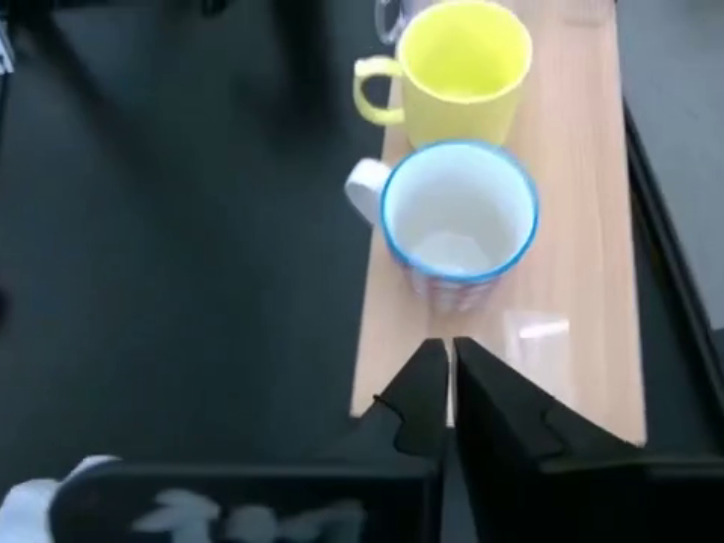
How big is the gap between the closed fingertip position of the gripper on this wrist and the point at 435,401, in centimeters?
3.7

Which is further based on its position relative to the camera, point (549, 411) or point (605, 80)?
point (605, 80)

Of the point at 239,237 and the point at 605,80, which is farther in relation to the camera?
the point at 239,237

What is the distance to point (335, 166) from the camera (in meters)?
0.579

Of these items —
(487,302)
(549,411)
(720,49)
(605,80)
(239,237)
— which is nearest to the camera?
(549,411)

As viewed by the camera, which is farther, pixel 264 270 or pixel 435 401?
pixel 264 270

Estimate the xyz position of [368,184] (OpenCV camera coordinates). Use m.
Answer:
(0.004, -0.050, 0.283)

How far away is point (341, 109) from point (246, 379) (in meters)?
0.342

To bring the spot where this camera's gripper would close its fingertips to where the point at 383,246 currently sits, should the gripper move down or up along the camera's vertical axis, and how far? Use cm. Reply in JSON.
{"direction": "up", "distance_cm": 3.8}

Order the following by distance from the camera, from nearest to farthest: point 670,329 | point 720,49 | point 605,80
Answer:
1. point 605,80
2. point 670,329
3. point 720,49

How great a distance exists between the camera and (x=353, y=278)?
0.527 meters

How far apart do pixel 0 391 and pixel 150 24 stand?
497 millimetres

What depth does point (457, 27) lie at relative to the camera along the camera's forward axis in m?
0.332

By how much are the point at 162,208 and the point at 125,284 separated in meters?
0.096

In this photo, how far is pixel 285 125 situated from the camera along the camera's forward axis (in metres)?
0.606

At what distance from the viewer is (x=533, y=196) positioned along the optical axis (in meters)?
0.255

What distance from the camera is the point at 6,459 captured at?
0.492 m

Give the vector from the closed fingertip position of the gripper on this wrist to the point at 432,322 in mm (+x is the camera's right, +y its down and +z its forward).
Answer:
(33, 18, 242)

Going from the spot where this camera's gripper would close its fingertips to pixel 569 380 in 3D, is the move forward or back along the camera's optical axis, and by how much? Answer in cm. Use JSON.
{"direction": "forward", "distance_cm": 21.7}

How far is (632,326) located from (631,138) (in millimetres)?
283

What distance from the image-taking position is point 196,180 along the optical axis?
0.590 meters

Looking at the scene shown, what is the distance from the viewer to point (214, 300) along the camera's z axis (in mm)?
533

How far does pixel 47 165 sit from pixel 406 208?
527 millimetres

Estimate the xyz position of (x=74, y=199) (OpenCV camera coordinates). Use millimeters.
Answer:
(-337, -84, 594)

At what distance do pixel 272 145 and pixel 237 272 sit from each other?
0.166 m

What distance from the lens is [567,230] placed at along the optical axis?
0.363 metres

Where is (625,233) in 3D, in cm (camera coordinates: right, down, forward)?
(20.2, -2.9, 35.5)
